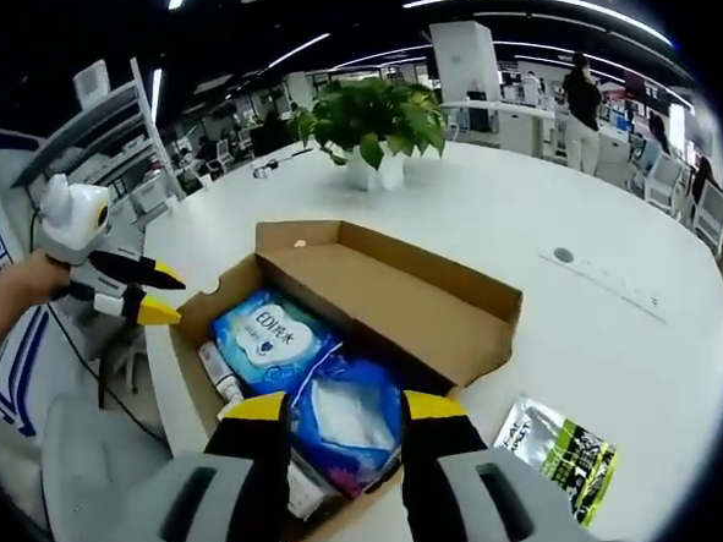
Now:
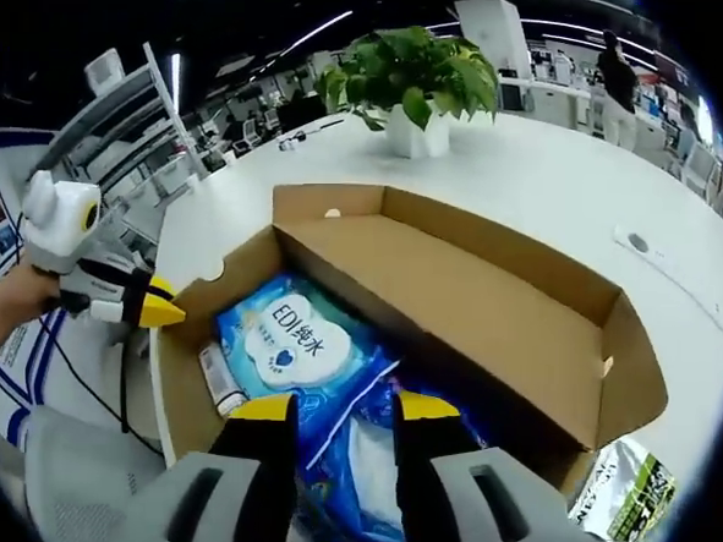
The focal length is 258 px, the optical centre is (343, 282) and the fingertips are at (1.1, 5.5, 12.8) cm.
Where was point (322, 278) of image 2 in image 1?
[292, 292]
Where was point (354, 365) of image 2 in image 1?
[315, 348]
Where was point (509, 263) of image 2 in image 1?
[434, 279]
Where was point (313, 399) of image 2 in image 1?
[287, 371]
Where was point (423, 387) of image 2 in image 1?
[359, 358]
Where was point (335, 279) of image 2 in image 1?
[301, 292]
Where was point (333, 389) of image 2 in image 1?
[301, 364]
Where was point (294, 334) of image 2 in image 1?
[273, 331]
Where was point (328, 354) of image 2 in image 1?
[297, 342]
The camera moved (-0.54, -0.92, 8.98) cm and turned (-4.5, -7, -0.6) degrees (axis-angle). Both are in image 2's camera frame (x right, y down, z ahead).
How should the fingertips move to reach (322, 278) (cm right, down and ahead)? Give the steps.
Match in image 1: (292, 292)
Lens distortion: small
With the camera's turn undone = (292, 292) rotated by (4.5, 7, 0.6) degrees = (324, 271)
Parallax in y = 271 − 278 = -7 px, too small to triangulate
Depth ≈ 20.2 cm
Right of the camera = (x − centre x) × depth ÷ focal length = (322 − 343) × 20.2 ÷ 258 = -1.6 cm
Down from the camera = (y − centre y) × depth ÷ focal length = (278 − 282) × 20.2 ÷ 258 = -0.3 cm
Offset = (right, down, depth) − fingertips = (-1.6, -0.3, 20.2) − (1.1, 5.5, 12.8) = (-2.7, -5.8, 7.4) cm
Between the fingers? no
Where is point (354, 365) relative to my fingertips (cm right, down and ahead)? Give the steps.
Match in image 1: (315, 348)
Lens distortion: small
With the camera's turn undone = (315, 348) rotated by (4.5, 7, 0.6) degrees = (346, 326)
Parallax in y = 326 − 365 = -39 px
Pixels from centre = 326 − 282 = 44 px
Depth = (focal length × move down − pixels from centre × move ahead) ÷ parallax = (258 × (-0.92) − 44 × 8.98) ÷ (-39) = (-237.36 − 395.12) ÷ (-39) = -632.48 ÷ (-39) = 16.2 cm
Right of the camera ≈ 0.7 cm
Down from the camera ≈ 5.4 cm
Offset = (right, down, depth) − fingertips = (0.7, 5.4, 16.2) − (1.1, 5.5, 12.8) = (-0.4, -0.1, 3.4) cm
Between the fingers? no
